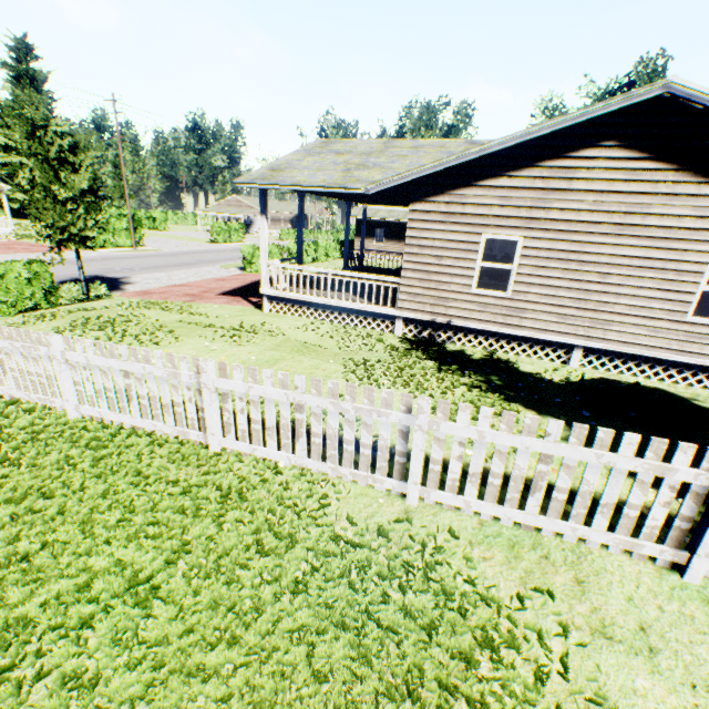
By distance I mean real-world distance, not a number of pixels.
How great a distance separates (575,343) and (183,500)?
32.2 ft

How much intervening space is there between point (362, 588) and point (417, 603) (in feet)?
1.37

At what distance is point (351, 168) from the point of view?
1138 cm

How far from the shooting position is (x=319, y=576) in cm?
283

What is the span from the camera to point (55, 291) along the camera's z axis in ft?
45.0

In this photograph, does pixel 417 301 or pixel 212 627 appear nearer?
pixel 212 627

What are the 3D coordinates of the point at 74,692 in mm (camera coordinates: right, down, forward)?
(-1669, 2019, 2115)

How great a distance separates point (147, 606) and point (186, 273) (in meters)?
24.0

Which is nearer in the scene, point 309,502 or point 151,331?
point 309,502

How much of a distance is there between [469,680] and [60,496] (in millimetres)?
4127

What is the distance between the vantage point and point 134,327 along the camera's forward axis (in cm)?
937

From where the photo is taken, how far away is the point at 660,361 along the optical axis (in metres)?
9.11

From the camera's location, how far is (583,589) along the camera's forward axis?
2.92 metres

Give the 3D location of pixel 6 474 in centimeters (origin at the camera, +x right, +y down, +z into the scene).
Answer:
(-389, 134, 396)

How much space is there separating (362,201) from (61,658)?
16928mm

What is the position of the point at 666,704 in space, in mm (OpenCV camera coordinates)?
(1966, 2203, 2234)

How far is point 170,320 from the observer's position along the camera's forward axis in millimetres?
10258

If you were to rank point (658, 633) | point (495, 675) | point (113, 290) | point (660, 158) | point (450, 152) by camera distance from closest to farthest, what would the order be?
point (495, 675)
point (658, 633)
point (660, 158)
point (450, 152)
point (113, 290)

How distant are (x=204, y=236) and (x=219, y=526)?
60164mm

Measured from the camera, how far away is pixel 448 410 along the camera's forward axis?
3338mm

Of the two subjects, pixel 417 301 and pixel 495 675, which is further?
pixel 417 301

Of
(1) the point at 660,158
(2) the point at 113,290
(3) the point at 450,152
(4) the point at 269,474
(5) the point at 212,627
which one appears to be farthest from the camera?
(2) the point at 113,290

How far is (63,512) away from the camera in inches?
137
